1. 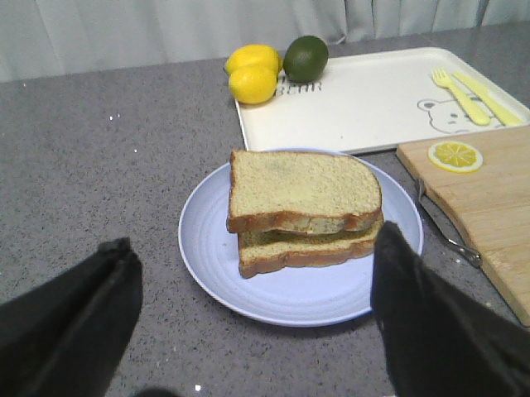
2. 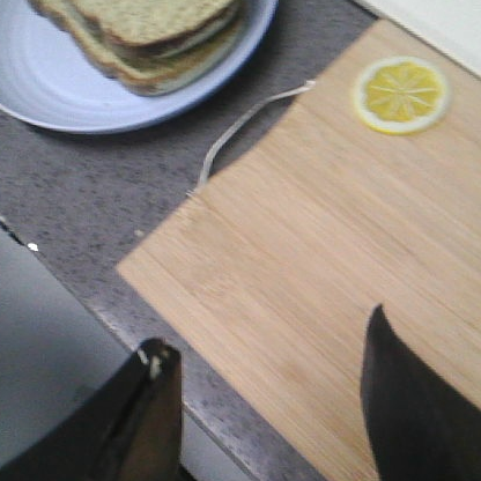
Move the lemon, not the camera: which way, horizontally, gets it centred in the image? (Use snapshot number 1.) left
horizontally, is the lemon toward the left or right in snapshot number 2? right
